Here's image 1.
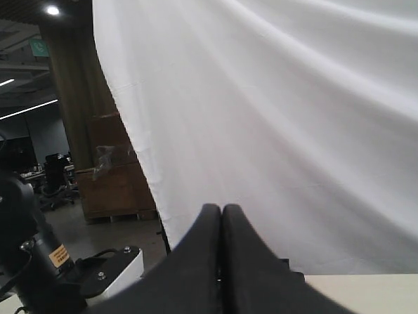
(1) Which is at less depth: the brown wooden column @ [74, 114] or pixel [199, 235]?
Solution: pixel [199, 235]
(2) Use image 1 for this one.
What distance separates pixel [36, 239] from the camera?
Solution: around 12.9 in
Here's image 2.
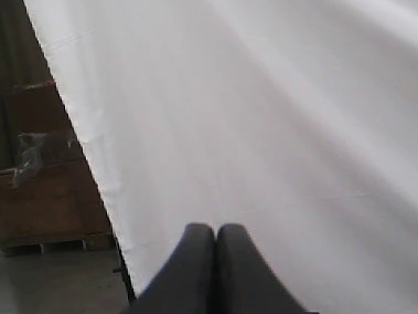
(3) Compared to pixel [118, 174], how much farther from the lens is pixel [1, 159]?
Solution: around 140.7 in
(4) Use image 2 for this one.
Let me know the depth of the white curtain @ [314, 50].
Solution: around 41.3 in
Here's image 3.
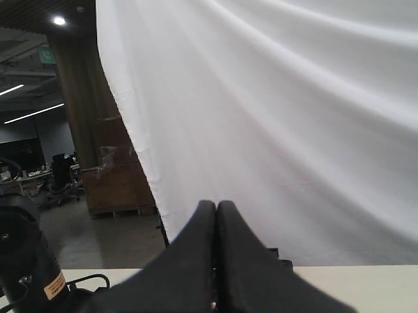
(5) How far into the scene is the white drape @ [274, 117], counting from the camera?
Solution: around 29.5 in
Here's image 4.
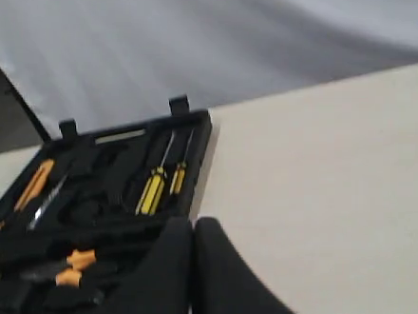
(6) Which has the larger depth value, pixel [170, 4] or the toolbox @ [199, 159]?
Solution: pixel [170, 4]
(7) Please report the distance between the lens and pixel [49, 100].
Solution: around 48.0 in
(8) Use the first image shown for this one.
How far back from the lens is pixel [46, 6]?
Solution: around 122.8 in
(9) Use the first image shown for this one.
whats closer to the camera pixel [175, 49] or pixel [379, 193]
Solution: pixel [379, 193]
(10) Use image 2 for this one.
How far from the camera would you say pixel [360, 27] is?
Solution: around 39.6 in
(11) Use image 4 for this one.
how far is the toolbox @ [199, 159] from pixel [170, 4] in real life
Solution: around 23.0 in
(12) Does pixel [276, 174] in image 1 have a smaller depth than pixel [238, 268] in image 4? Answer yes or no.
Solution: no
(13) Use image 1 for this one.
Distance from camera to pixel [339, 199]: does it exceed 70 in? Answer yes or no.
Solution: no
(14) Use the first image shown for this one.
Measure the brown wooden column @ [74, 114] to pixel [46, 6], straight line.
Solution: around 43.4 in
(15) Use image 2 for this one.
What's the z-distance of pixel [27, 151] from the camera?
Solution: around 165.1 in
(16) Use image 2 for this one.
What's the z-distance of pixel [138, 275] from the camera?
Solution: around 51.8 in
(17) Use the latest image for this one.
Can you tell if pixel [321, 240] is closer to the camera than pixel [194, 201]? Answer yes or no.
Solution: yes
